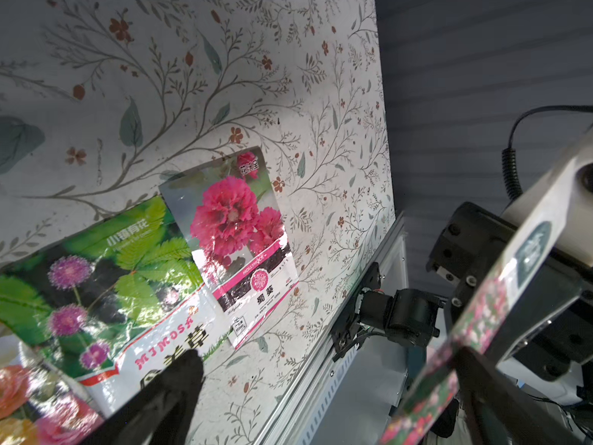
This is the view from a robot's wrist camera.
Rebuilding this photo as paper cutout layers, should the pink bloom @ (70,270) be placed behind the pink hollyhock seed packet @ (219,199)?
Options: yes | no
no

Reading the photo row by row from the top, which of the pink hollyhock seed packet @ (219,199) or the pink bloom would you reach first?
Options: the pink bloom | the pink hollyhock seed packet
the pink hollyhock seed packet

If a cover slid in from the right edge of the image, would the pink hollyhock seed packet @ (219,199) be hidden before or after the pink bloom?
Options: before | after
before

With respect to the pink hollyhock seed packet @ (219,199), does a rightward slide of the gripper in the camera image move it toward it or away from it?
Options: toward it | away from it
away from it

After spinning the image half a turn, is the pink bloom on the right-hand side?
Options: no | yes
yes

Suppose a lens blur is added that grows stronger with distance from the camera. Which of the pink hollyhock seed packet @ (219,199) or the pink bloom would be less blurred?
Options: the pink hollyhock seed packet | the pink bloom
the pink bloom

